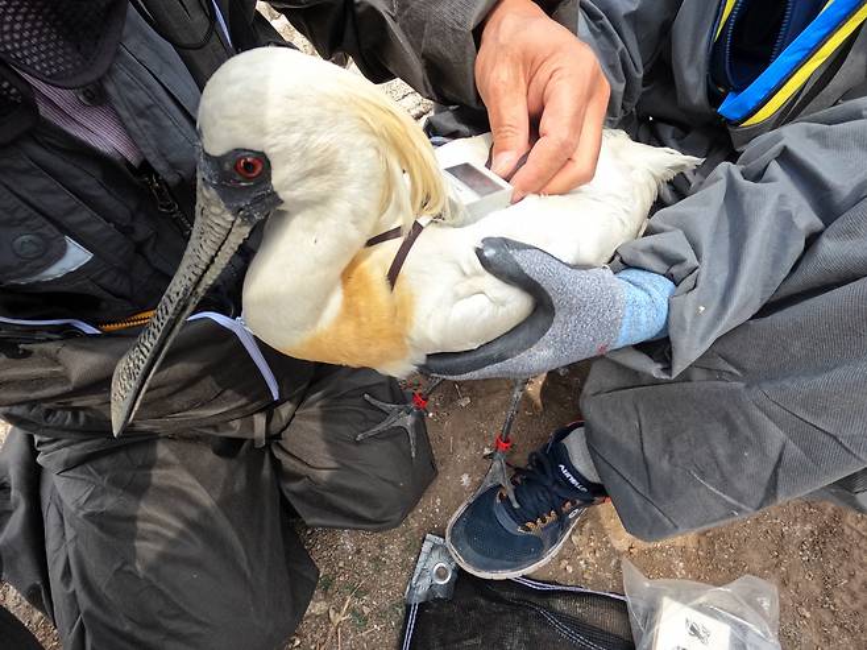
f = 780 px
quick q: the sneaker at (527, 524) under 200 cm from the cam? yes
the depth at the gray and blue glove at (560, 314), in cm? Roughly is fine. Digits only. 60
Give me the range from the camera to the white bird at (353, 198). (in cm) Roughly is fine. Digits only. 56
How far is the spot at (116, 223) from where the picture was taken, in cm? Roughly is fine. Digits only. 64
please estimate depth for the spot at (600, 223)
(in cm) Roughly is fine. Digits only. 68
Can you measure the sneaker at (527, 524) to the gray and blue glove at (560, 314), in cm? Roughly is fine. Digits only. 33
